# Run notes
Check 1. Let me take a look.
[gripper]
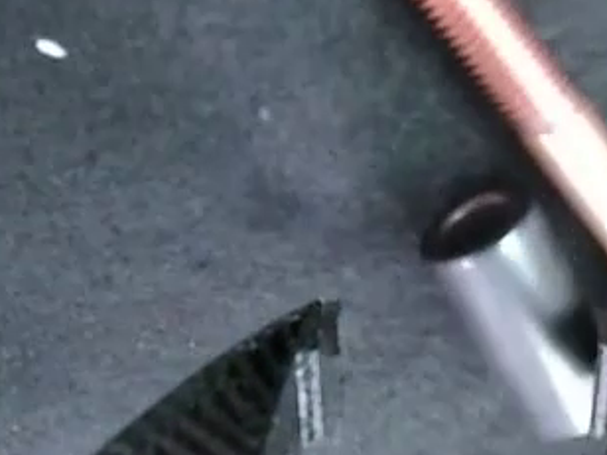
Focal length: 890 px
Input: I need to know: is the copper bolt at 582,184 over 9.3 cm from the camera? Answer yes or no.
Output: yes
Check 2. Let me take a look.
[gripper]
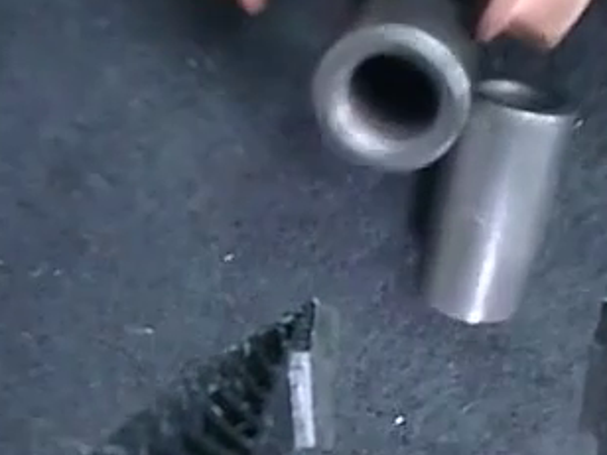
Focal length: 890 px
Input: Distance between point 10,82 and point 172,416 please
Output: roughly 6.8 cm
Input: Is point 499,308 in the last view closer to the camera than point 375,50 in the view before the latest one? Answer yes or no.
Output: no
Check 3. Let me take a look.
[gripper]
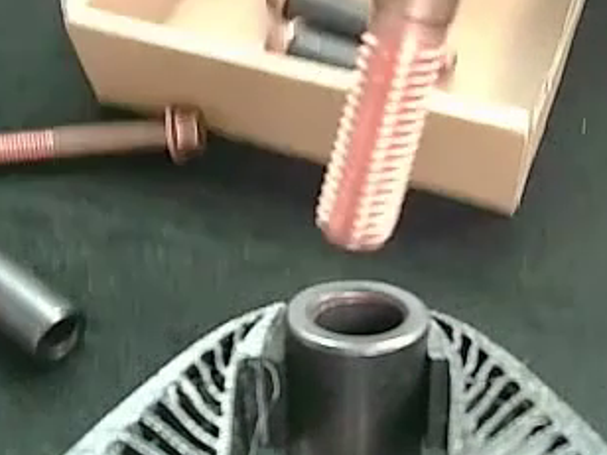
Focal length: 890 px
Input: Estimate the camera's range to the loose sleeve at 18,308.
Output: roughly 25.9 cm
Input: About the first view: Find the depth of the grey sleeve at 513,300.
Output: roughly 13.7 cm
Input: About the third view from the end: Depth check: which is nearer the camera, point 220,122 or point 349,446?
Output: point 220,122
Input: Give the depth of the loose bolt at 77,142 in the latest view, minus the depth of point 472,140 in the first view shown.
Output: 16.9 cm
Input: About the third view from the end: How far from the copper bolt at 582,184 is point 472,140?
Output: roughly 1.8 cm
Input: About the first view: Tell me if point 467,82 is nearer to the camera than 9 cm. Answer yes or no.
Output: no
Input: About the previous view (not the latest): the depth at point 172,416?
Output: roughly 10.5 cm
